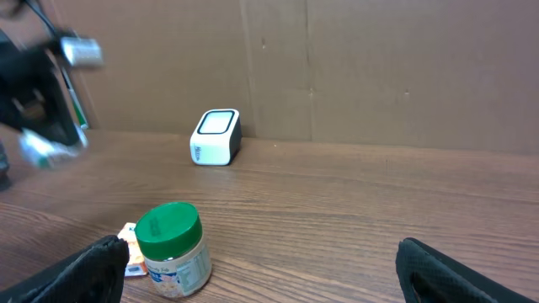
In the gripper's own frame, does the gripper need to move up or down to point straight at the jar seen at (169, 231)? Down.
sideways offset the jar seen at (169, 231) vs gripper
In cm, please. Left: 9.8 cm.
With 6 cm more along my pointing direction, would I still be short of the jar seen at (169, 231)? Yes.
